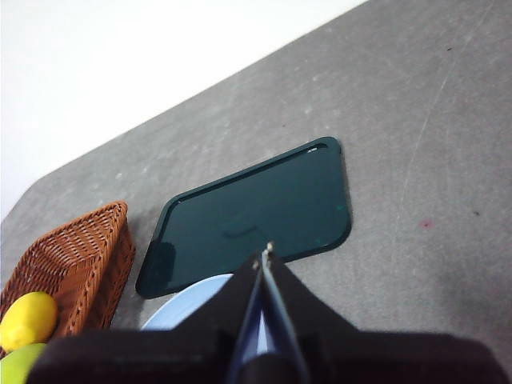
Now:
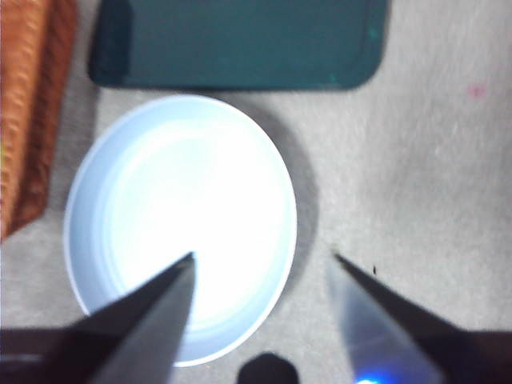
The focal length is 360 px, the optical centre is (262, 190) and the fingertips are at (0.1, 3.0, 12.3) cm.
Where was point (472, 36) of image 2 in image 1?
[409, 194]
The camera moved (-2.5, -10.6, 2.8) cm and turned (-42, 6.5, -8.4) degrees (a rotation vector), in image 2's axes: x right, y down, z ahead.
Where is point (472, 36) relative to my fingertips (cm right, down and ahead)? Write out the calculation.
Match in image 1: (409, 194)
Lens distortion: small
With the camera's turn undone = (409, 194) rotated by (42, -6.5, 8.4) degrees = (417, -89)
Shift in y = -89 - 36 = -125 px
Pixels from centre = -89 - 190 = -279 px
Depth = (focal length · move down - pixels from centre · move ahead) / shift = (360 · (-10.6) - (-279) · 2.8) / (-125) = (-3816 - (-781.2)) / (-125) = -3034.8 / (-125) = 24.3 cm
Right of the camera = (x - centre x) · depth / focal length = (472 - 262) · 24.3 / 360 = 14.2 cm
Down from the camera = (y - centre y) · depth / focal length = (36 - 190) · 24.3 / 360 = -10.4 cm
From the fingertips = (right, down, depth) - fingertips = (14.2, -10.4, 24.3) - (0.1, 3.0, 12.3) = (14.1, -13.4, 12.0) cm
Is that point where the fingertips would close? no
